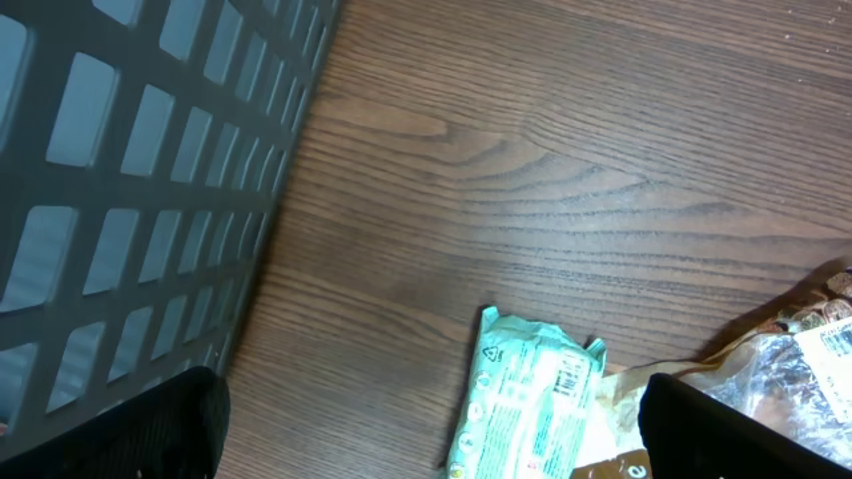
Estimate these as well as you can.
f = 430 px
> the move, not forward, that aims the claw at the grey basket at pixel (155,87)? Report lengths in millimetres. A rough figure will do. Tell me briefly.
Move 75 mm left and 58 mm up.
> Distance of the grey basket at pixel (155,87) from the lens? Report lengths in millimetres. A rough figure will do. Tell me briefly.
Maybe 120 mm.
